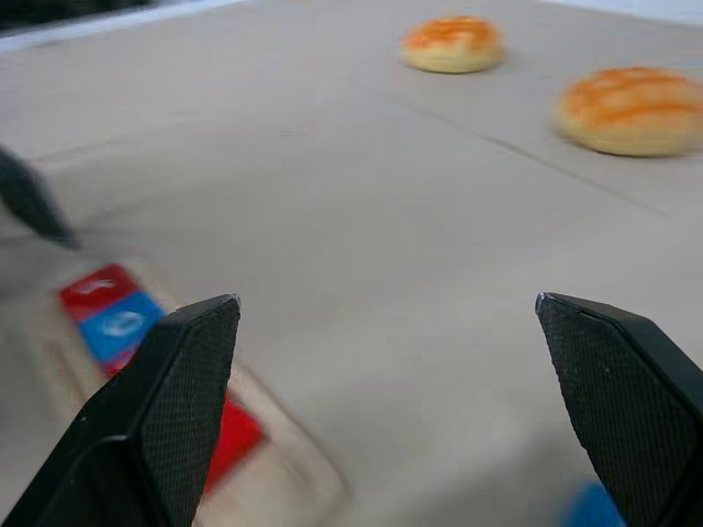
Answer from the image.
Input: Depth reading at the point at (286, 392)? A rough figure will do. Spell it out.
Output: seventeen centimetres
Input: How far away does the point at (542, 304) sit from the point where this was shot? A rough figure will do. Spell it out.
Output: ten centimetres
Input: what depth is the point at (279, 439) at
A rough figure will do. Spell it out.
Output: fifteen centimetres
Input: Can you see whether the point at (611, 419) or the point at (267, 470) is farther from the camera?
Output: the point at (267, 470)
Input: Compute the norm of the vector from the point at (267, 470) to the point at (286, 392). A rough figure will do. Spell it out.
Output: three centimetres
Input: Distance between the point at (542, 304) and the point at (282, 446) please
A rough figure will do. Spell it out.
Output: ten centimetres
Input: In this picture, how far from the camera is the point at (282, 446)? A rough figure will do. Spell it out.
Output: fifteen centimetres
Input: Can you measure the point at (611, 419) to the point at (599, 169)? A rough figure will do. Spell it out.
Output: twenty-four centimetres
